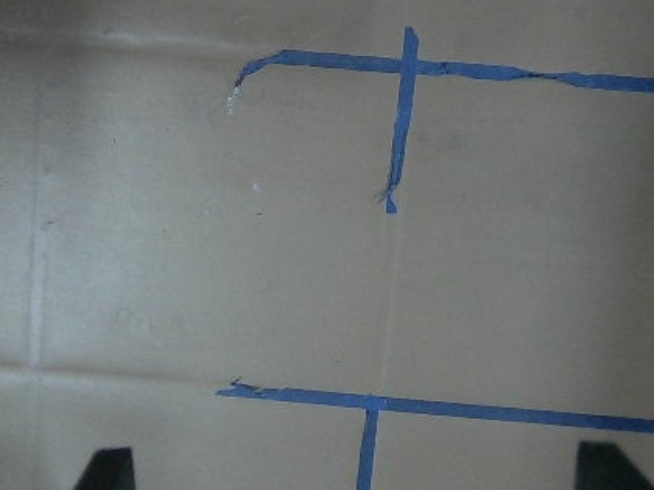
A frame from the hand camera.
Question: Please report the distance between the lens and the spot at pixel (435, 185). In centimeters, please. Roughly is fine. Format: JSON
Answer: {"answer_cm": 50}

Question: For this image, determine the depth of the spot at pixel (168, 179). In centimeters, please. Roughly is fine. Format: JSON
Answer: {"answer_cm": 50}

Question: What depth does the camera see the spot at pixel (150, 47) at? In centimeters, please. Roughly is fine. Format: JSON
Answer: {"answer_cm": 48}

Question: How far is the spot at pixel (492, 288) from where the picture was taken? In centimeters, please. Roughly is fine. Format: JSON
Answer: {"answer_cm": 52}

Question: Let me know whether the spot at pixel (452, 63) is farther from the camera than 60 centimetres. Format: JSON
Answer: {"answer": false}

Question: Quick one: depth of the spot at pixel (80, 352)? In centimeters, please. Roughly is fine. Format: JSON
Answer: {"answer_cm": 52}

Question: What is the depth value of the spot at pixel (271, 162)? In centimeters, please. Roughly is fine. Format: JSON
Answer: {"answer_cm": 50}

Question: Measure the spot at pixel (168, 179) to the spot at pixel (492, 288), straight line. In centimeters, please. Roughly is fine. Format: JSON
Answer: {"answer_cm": 24}

